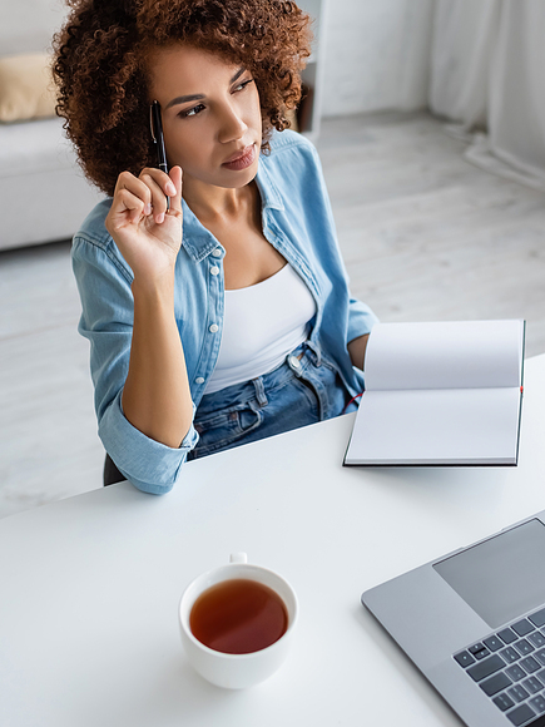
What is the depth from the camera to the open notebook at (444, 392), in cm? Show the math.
Edges: (362, 396), (522, 394)
True size across the line of sight ≈ 19.3 cm
Apparent size = √((522 - 362)² + (396 - 394)²) = 160 px
Focal length ≈ 810 px
Distance from the camera = focal length · true size / apparent size = 810 · 19.3 / 160 = 97.7 cm
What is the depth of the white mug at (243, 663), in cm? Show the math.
Edges: (238, 554), (238, 689)
True size across the line of sight ≈ 10.4 cm
Apparent size = 689 - 554 = 135 px
Distance from the camera = focal length · true size / apparent size = 810 · 10.4 / 135 = 62.4 cm
